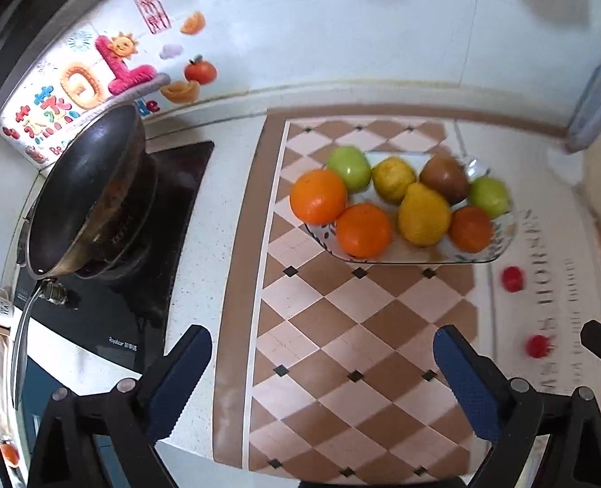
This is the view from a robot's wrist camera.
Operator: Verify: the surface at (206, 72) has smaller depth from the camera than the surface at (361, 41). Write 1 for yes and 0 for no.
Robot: 0
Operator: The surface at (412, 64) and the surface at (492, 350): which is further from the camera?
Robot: the surface at (412, 64)
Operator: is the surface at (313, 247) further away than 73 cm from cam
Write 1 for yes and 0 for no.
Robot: 0
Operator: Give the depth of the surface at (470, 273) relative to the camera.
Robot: 28.7 cm
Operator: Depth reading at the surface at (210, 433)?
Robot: 27.2 cm
